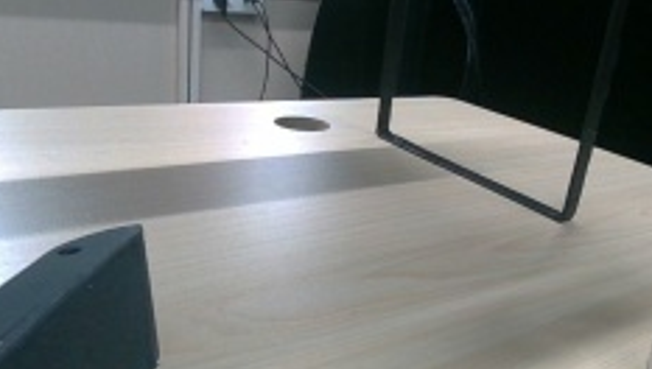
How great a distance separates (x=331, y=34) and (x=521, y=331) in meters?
1.53

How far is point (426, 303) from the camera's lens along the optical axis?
0.31 m

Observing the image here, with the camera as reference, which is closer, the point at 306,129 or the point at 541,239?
the point at 541,239

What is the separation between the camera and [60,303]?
82mm

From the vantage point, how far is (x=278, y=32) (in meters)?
1.89

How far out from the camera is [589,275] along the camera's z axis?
0.35m

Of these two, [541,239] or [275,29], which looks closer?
[541,239]

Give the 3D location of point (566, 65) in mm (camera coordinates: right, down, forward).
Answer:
(544, -269, 1325)

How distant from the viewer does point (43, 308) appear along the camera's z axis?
80 millimetres

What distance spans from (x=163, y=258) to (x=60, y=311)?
10.14 inches

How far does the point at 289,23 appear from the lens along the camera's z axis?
6.243 feet

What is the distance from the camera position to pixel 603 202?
48.1 cm

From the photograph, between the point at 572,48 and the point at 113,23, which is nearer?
the point at 572,48

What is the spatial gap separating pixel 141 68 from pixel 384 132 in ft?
4.22

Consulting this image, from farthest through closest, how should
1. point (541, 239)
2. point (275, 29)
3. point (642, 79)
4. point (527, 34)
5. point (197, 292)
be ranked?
point (275, 29), point (527, 34), point (642, 79), point (541, 239), point (197, 292)

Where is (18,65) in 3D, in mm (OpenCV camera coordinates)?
(-744, -289, 1578)

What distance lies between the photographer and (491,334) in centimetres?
28.1

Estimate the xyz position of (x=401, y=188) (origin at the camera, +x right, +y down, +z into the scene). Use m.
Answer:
(0.059, 0.003, 0.468)

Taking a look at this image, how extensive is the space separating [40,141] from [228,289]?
27.9 centimetres

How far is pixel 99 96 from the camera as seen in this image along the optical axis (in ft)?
5.57

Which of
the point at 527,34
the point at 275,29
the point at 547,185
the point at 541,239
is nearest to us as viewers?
the point at 541,239

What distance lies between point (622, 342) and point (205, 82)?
5.474ft

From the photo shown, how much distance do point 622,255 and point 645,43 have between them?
0.94 m
